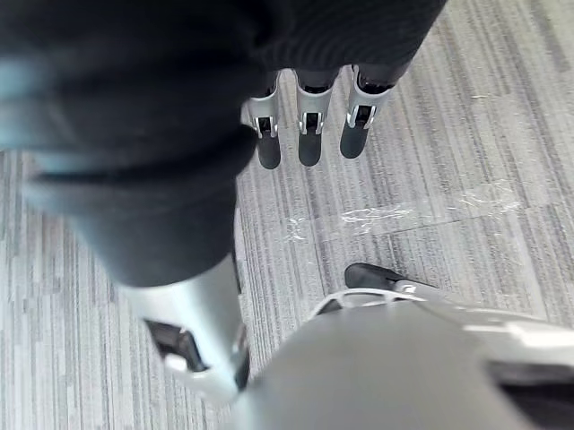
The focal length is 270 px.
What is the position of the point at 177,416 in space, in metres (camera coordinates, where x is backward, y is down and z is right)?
(-0.711, 0.497, -0.262)

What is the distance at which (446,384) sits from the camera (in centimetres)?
13.0

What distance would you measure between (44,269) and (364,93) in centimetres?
116.3

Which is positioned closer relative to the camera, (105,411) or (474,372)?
(474,372)

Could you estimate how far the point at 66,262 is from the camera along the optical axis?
89.3 cm

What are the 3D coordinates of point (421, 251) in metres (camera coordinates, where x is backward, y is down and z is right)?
(-0.565, 0.053, 0.299)

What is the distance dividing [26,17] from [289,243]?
634 mm

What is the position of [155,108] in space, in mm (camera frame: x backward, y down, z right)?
(-40, -17, -18)

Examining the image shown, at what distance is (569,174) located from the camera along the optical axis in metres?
0.502

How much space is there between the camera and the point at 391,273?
0.567 metres

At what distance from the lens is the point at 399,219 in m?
0.580

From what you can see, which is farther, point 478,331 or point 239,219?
point 239,219

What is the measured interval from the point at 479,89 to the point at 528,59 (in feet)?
0.349

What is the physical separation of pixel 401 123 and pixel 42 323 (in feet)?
3.998

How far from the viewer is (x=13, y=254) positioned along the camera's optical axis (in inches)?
38.57

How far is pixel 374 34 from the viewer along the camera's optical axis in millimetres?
69

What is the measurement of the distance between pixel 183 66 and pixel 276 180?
64.5cm

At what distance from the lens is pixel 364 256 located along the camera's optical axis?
0.605 m

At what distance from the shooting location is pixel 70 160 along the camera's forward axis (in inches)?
1.62

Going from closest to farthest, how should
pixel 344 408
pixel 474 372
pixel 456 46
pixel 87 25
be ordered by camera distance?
pixel 87 25, pixel 344 408, pixel 474 372, pixel 456 46

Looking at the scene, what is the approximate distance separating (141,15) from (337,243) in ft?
2.011

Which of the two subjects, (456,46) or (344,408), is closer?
(344,408)

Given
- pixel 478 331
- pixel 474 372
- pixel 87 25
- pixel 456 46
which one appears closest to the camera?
pixel 87 25
